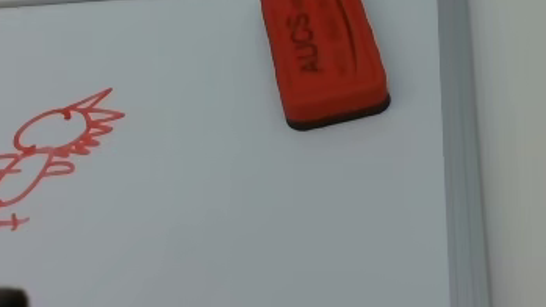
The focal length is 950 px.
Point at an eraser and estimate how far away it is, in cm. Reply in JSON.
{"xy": [324, 46], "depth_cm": 51.8}
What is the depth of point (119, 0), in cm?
59.2
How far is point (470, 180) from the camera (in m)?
0.47
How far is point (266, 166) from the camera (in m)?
0.49
